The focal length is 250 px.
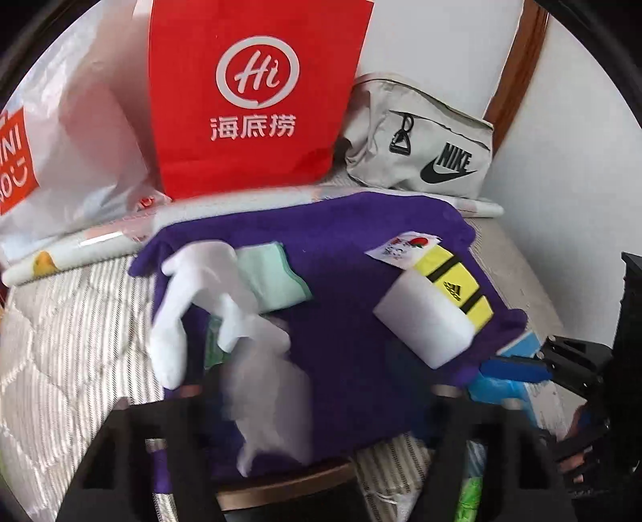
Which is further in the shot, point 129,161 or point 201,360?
point 129,161

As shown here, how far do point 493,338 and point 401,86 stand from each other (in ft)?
1.11

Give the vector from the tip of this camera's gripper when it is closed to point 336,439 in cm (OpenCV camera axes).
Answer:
(1.2, 6.6, 0.1)

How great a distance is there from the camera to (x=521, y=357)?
0.396 ft

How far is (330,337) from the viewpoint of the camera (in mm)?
197

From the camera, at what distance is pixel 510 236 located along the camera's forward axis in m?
0.51

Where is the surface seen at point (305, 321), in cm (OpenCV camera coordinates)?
(-0.9, 3.5, 20.1)

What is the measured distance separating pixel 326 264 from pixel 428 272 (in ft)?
0.34

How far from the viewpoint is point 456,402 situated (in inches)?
2.82

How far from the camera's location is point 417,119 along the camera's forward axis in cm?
27.8

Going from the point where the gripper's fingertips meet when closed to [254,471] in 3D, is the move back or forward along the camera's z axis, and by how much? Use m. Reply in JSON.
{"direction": "back", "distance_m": 0.026}

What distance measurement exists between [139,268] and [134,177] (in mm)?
117

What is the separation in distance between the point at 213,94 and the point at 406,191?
0.27 metres

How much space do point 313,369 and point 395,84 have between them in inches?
14.25

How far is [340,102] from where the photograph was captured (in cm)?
23.7

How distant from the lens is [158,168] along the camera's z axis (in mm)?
233

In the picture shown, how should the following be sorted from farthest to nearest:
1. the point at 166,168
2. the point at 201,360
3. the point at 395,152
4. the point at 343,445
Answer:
the point at 395,152 > the point at 166,168 > the point at 201,360 > the point at 343,445

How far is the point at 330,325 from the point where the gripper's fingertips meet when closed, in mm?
75

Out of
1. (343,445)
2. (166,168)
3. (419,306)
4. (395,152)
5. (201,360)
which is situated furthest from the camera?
(395,152)

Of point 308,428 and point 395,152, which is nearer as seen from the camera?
point 308,428

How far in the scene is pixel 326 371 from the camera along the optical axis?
0.18m

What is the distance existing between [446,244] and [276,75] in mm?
274

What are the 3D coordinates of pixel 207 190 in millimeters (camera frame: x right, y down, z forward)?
(-136, -111, 271)

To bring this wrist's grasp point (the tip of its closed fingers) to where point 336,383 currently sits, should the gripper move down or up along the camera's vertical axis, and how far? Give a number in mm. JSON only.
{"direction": "down", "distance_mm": 43}

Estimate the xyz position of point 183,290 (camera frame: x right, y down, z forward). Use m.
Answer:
(-0.066, 0.006, 0.110)

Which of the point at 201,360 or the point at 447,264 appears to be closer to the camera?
the point at 201,360

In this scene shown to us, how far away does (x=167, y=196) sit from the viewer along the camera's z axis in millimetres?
256
